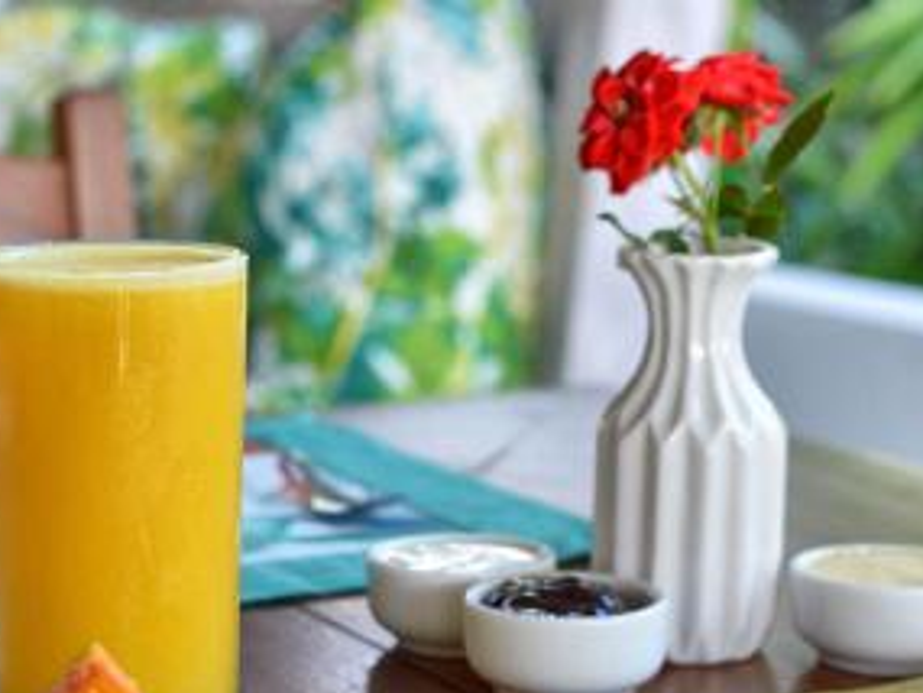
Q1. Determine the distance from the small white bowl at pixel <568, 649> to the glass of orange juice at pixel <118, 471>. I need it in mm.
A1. 152

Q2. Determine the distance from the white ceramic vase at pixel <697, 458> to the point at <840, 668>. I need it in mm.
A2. 76

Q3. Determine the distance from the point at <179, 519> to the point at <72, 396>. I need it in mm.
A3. 43

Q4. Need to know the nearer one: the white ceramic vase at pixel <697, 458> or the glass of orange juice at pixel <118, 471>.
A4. glass of orange juice

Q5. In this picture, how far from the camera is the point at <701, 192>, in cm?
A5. 97.9

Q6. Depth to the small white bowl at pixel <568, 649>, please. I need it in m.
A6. 0.909

